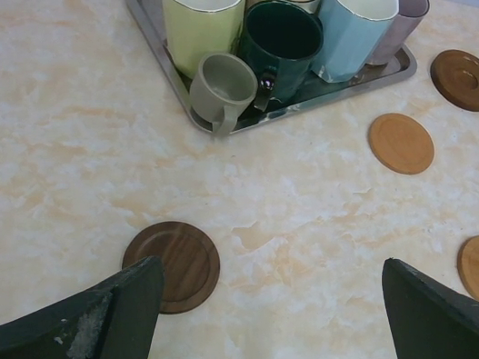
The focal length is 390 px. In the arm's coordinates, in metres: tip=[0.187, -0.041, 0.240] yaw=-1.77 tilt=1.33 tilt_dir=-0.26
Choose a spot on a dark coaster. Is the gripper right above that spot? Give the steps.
Dark coaster: pixel (171, 240)
Spot straight below the gripper: (212, 351)
Gap right in the picture ≈ -0.046 m
Gap up in the picture ≈ 0.101 m
Picture right, in the arm's axes = (cos(yaw), sin(yaw)) = (cos(-1.77), sin(-1.77)) = (-0.198, -0.980)
Picture up, in the arm's axes = (-sin(yaw), cos(yaw)) = (0.980, -0.198)
Move = gap right * picture right + gap up * picture up = -0.046 * (-0.198, -0.980) + 0.101 * (0.980, -0.198) = (0.108, 0.025) m
Target = tip + move = (0.187, -0.041) + (0.108, 0.025) = (0.295, -0.016) m
Length of the move = sqrt(0.108^2 + 0.025^2) = 0.111 m
Lined up (within 0.02 m)? 0.111 >= 0.02, so no
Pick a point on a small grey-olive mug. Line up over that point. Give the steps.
Small grey-olive mug: pixel (224, 84)
Spot straight below the gripper: (212, 351)
Gap right in the picture ≈ -0.007 m (measured in the arm's xy plane; from this camera angle, the point appears right of the landing spot)
Gap up in the picture ≈ 0.277 m
Picture right, in the arm's axes = (cos(yaw), sin(yaw)) = (cos(-1.77), sin(-1.77)) = (-0.198, -0.980)
Picture up, in the arm's axes = (-sin(yaw), cos(yaw)) = (0.980, -0.198)
Move = gap right * picture right + gap up * picture up = -0.007 * (-0.198, -0.980) + 0.277 * (0.980, -0.198) = (0.273, -0.048) m
Target = tip + move = (0.187, -0.041) + (0.273, -0.048) = (0.460, -0.089) m
Length of the move = sqrt(0.273^2 + (-0.048)^2) = 0.277 m
Lined up before moving (within 0.02 m)? 0.277 >= 0.02, so no
